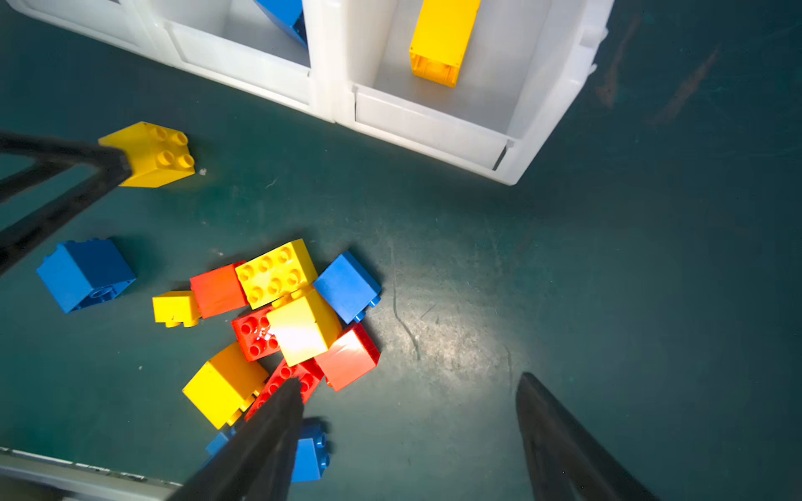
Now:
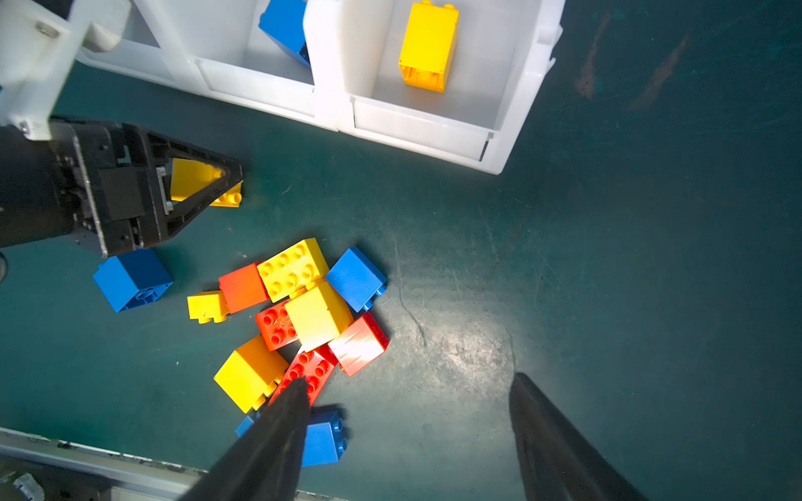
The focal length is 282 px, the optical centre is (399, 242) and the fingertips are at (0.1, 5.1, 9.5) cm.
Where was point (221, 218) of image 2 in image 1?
[194, 209]
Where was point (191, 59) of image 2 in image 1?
[159, 22]
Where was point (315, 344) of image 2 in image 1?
[300, 359]
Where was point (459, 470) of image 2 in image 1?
[448, 485]
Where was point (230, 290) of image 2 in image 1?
[203, 292]
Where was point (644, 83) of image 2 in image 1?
[669, 96]
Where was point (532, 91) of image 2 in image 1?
[567, 99]
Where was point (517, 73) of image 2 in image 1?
[547, 75]
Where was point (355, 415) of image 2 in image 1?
[340, 429]
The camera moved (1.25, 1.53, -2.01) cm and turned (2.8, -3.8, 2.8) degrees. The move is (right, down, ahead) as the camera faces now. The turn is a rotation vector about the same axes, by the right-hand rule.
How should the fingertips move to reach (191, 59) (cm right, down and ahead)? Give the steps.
Same point in image 1: (159, 22)
Lens distortion: small
Without the rotation = (159, 22) rotated by (-2.8, 3.8, -2.8) degrees = (188, 64)
Shift in y = 64 - 59 = 5 px, too small to triangulate
Depth ≈ 20.2 cm
Right of the camera ≈ -15.0 cm
Down from the camera ≈ -12.3 cm
From the fingertips = (right, down, depth) - fingertips = (-15.0, -12.3, 20.2) - (0.1, 5.1, 9.5) = (-15.1, -17.4, 10.7) cm
Between the fingers? no
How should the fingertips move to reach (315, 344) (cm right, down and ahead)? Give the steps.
Same point in image 1: (300, 359)
Lens distortion: small
Without the rotation = (300, 359) rotated by (-2.8, 3.8, -2.8) degrees = (325, 377)
Shift in y = 377 - 344 = 33 px
Pixels from centre = 377 - 242 = 135 px
Depth = (focal length · move down - pixels from centre · move ahead) / shift = (282 · 1.53 - 135 · (-2.01)) / 33 = (431.46 - (-271.35)) / 33 = 702.81 / 33 = 21.3 cm
Right of the camera ≈ -6.3 cm
Down from the camera ≈ 7.2 cm
From the fingertips = (right, down, depth) - fingertips = (-6.3, 7.2, 21.3) - (0.1, 5.1, 9.5) = (-6.4, 2.1, 11.8) cm
Between the fingers? no
